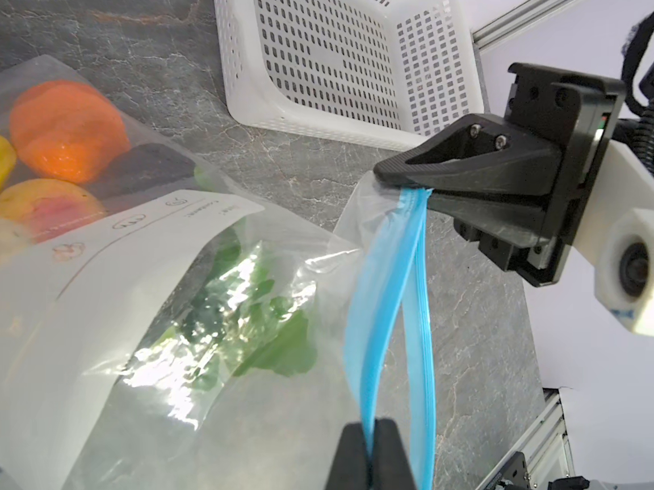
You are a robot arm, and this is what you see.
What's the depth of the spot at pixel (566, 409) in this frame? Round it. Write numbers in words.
Seventy-five centimetres.

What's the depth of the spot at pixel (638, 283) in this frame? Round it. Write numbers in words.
Twelve centimetres.

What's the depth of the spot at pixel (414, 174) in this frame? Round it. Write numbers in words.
Seventeen centimetres.

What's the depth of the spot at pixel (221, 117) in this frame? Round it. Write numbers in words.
Thirty-five centimetres.

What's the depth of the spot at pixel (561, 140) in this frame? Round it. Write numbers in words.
Sixteen centimetres.

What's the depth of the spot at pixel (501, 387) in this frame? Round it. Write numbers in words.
Sixty-one centimetres.

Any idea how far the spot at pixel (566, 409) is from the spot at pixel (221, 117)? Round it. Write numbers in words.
Eighty-two centimetres.

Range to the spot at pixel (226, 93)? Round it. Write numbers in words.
Thirty-five centimetres.

